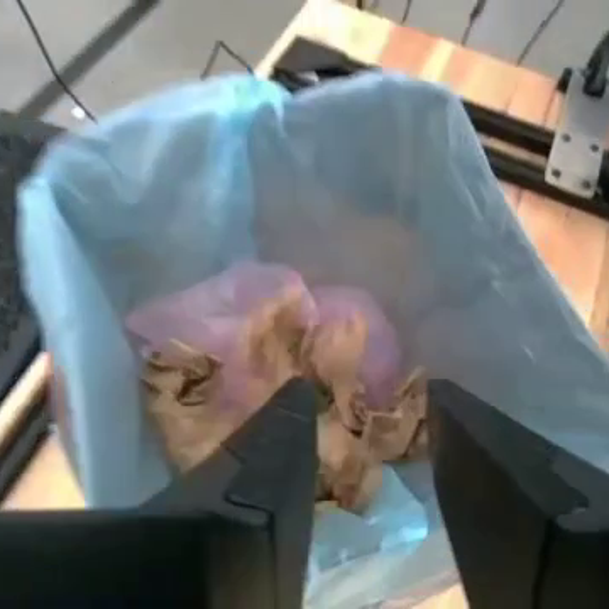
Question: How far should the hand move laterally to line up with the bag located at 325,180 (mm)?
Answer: 14 millimeters left

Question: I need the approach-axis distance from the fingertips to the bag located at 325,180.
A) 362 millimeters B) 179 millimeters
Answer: B)

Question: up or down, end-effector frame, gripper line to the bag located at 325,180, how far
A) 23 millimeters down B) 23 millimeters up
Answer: B)

